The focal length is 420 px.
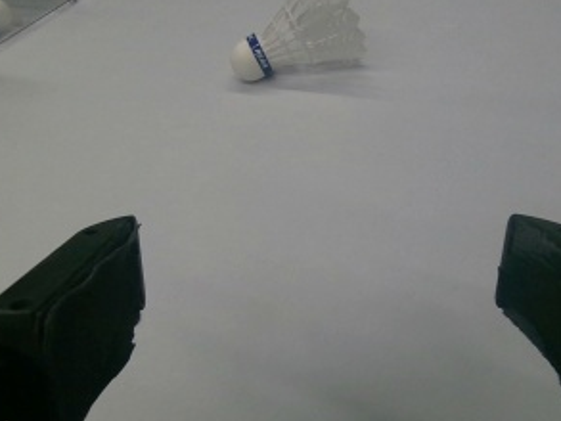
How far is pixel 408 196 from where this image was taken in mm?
190

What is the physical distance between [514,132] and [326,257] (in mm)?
120

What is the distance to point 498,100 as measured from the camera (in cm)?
22.6

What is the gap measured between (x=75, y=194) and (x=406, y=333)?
0.178 metres

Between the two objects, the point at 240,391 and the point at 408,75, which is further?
the point at 408,75

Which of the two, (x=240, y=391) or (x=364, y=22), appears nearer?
(x=240, y=391)

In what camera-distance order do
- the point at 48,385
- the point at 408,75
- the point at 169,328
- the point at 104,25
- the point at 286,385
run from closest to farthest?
the point at 48,385
the point at 286,385
the point at 169,328
the point at 408,75
the point at 104,25

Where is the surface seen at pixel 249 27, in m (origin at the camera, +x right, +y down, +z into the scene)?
(-0.024, -0.143, 0.323)

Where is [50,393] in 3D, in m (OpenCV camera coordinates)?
(-0.034, 0.027, 0.061)

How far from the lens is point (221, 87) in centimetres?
27.2

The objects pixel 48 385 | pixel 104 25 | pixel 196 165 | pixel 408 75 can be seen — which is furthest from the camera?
pixel 104 25

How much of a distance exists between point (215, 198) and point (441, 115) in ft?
0.423

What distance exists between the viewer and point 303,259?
0.573 ft

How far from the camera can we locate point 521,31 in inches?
10.61

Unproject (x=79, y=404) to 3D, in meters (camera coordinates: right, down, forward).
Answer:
(-0.032, 0.031, 0.067)

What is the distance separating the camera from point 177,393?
0.477ft

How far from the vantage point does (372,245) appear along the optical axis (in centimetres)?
17.4

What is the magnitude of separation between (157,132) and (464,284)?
0.184 metres

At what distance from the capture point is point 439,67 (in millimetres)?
254

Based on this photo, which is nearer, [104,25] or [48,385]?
[48,385]

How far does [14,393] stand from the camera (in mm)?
61

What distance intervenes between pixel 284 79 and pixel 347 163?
90 mm

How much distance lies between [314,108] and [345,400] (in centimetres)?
16.2
